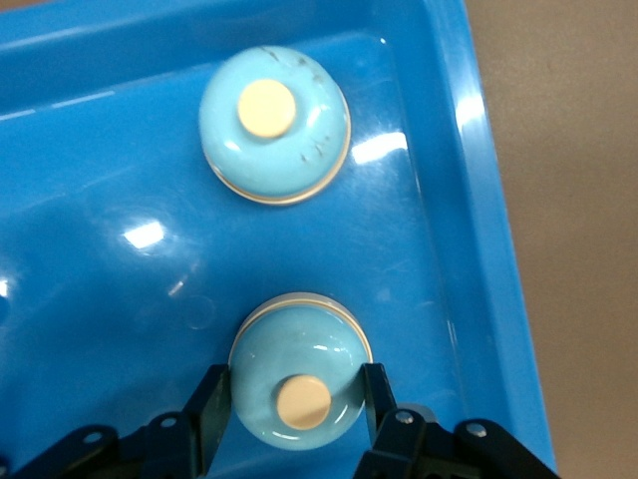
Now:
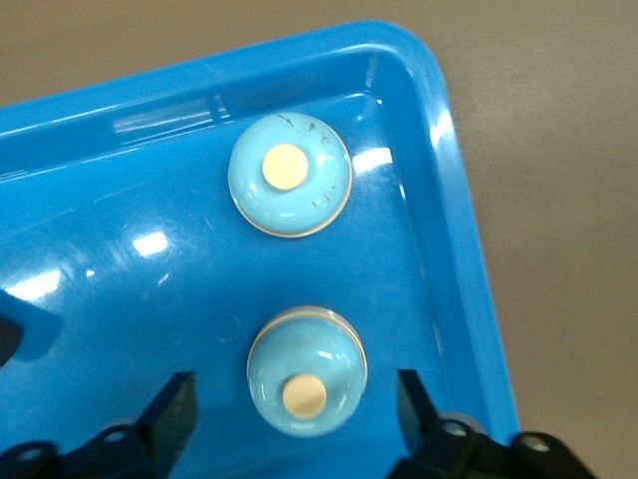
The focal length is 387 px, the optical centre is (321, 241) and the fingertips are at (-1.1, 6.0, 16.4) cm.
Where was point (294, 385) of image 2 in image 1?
[292, 389]
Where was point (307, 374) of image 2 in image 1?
[308, 376]
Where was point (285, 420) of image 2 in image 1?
[278, 431]
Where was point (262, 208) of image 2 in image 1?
[239, 163]
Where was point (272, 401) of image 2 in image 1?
[262, 408]
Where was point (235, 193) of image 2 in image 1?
[205, 144]
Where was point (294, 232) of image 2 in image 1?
[279, 196]
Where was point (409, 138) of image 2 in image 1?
[424, 98]
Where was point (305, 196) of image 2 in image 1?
[292, 148]
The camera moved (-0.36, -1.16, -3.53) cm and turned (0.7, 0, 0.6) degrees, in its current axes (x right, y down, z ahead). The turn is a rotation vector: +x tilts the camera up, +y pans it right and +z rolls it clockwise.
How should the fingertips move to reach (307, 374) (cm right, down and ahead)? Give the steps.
Same point in image 1: (308, 376)
Lens distortion: small
Corrected for the turn = (308, 376) rotated by (-0.7, 0, -0.6) degrees = (309, 381)
Shift in y = 381 - 374 = 7 px, too small to triangulate
Depth ≈ 18.1 cm
Right of the camera = (x - centre x) * depth / focal length = (307 - 321) * 18.1 / 387 = -0.7 cm
Down from the camera = (y - centre y) * depth / focal length = (374 - 241) * 18.1 / 387 = 6.2 cm
Offset = (right, down, depth) - fingertips = (-0.7, 6.2, 18.1) - (-1.1, 6.0, 16.4) = (0.4, 0.2, 1.7) cm
Would closing now pinch that exact spot? no
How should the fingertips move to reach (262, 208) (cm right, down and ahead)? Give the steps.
Same point in image 1: (239, 163)
Lens distortion: small
Corrected for the turn = (239, 163) rotated by (-0.7, 0, -0.6) degrees = (238, 169)
Shift in y = 169 - 208 = -39 px
Pixels from centre = 169 - 241 = -72 px
Depth = (focal length * move down - pixels from centre * move ahead) / shift = (387 * (-1.16) - (-72) * (-3.53)) / (-39) = (-448.92 - 254.16) / (-39) = -703.08 / (-39) = 18.0 cm
Right of the camera = (x - centre x) * depth / focal length = (262 - 321) * 18.0 / 387 = -2.7 cm
Down from the camera = (y - centre y) * depth / focal length = (208 - 241) * 18.0 / 387 = -1.5 cm
Offset = (right, down, depth) - fingertips = (-2.7, -1.5, 18.0) - (-1.1, 6.0, 16.4) = (-1.6, -7.5, 1.6) cm
Would closing now pinch that exact spot? no
